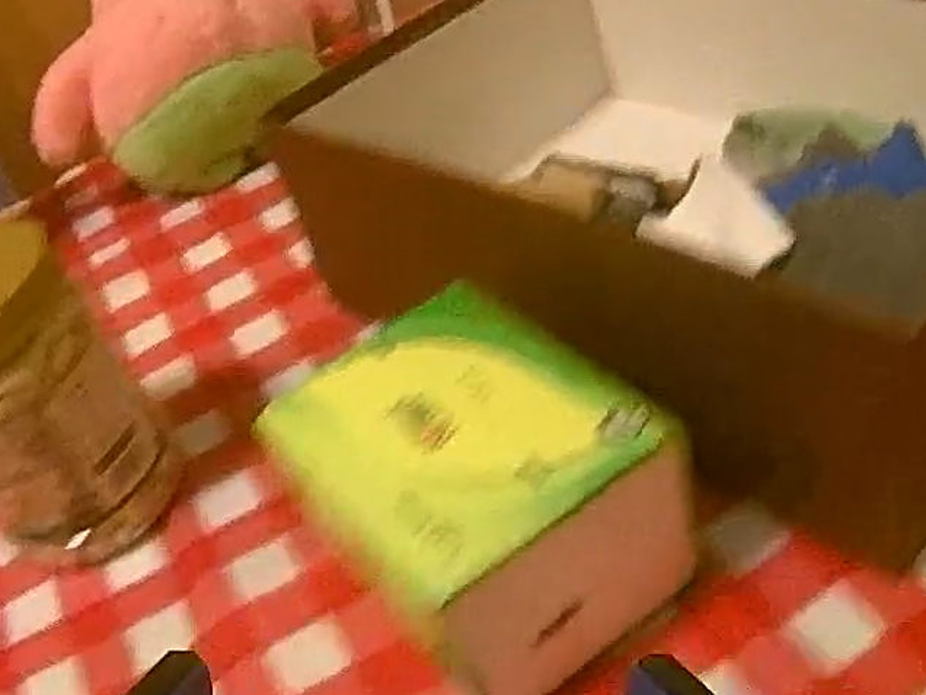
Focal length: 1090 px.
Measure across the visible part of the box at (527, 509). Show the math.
Actual size ≈ 14.5 cm
Opposite edges: (376, 334), (632, 629)
Size in pixels = √((632 - 376)² + (629 - 334)²) = 391 px
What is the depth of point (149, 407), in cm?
49.8
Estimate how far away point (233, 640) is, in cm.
43.2
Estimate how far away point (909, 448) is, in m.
0.317
